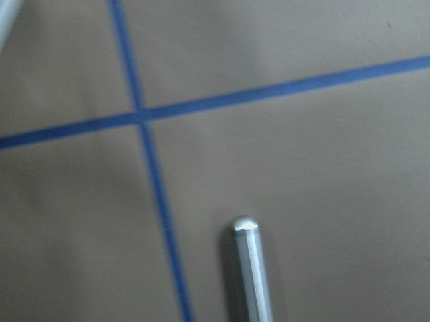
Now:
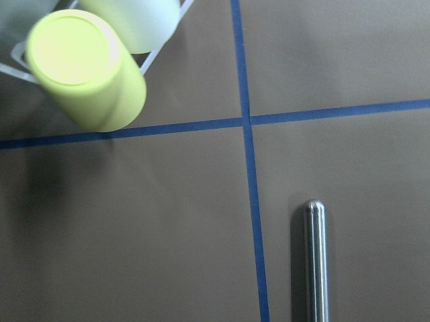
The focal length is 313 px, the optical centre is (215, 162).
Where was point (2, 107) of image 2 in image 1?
out of view
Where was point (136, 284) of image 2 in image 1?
out of view
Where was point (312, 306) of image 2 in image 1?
out of view
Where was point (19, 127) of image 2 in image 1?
out of view
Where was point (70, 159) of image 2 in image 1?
out of view
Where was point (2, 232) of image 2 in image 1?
out of view
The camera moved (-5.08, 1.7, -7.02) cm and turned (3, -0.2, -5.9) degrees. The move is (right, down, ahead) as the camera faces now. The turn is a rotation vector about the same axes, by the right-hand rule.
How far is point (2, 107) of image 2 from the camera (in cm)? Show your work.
In image 1: out of view, so can't triangulate
Estimated depth ≈ 37.0 cm
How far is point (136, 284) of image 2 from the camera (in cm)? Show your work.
In image 1: out of view, so can't triangulate
Estimated depth ≈ 36.5 cm
